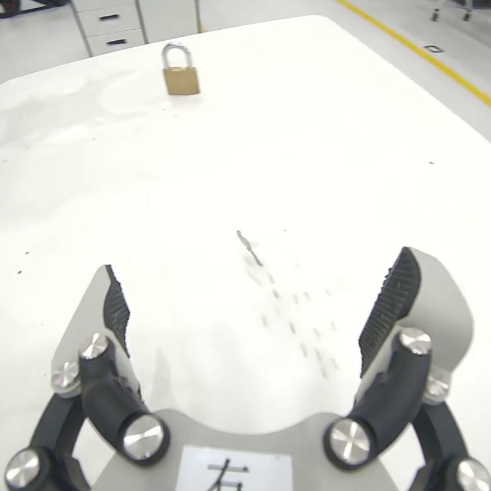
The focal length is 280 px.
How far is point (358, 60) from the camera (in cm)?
41.2
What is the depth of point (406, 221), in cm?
24.8
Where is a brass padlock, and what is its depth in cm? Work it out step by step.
Pixel: (182, 80)
Edges: (163, 72), (193, 66)
Size in the image = √((193 - 163)² + (72 - 66)²) = 31 px
Real size ≈ 4.0 cm
Depth = focal length · real size / size in the image = 280 · 4.0 / 31 = 36.1 cm
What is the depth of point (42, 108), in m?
0.391
